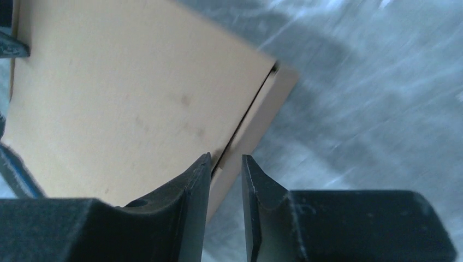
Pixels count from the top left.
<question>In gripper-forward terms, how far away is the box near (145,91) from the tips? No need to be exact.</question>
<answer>approx. 5 cm</answer>
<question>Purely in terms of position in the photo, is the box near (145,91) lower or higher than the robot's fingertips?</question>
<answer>higher</answer>
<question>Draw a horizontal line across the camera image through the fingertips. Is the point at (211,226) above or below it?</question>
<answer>below</answer>
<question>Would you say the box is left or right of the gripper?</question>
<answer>left</answer>
